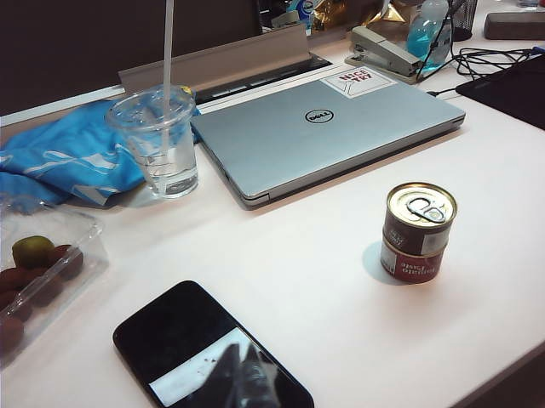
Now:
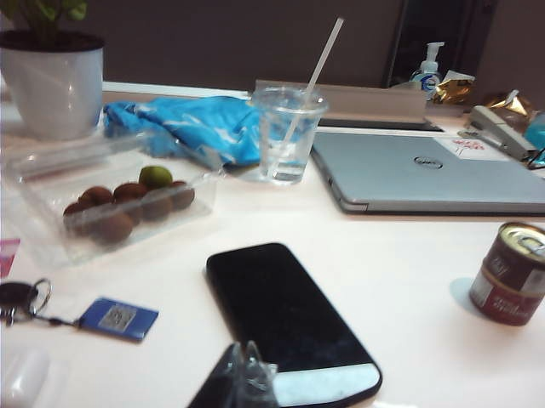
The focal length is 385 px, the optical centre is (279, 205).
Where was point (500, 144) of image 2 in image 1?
[386, 63]
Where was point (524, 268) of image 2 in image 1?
[417, 235]
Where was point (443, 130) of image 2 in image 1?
[330, 62]
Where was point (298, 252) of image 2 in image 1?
[210, 278]
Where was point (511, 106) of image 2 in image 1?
[388, 16]
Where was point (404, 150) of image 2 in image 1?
[294, 108]
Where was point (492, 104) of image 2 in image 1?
[370, 20]
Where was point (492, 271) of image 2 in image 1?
[392, 242]
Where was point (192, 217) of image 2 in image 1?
[89, 280]
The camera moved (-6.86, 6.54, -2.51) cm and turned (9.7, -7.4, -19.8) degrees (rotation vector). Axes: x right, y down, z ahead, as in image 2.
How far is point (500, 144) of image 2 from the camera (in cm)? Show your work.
In image 1: (386, 63)
Lens distortion: small
Without the rotation = (386, 63) rotated by (-9.7, 7.4, 19.8) degrees = (468, 180)
Disparity in y = 180 − 144 = 36 px
Pixels from centre = 180 − 205 = -25 px
Depth = (focal length × move down − pixels from centre × move ahead) / disparity = (385 × 6.54 − (-25) × (-2.51)) / 36 = (2517.9 − 62.75) / 36 = 2455.15 / 36 = 68.2 cm
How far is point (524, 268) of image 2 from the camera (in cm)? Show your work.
In image 1: (417, 235)
Lens distortion: small
Without the rotation = (417, 235) rotated by (-9.7, 7.4, 19.8) degrees = (450, 364)
Disparity in y = 364 − 268 = 96 px
Pixels from centre = 364 − 205 = 159 px
Depth = (focal length × move down − pixels from centre × move ahead) / disparity = (385 × 6.54 − 159 × (-2.51)) / 96 = (2517.9 − (-399.09)) / 96 = 2916.99 / 96 = 30.4 cm
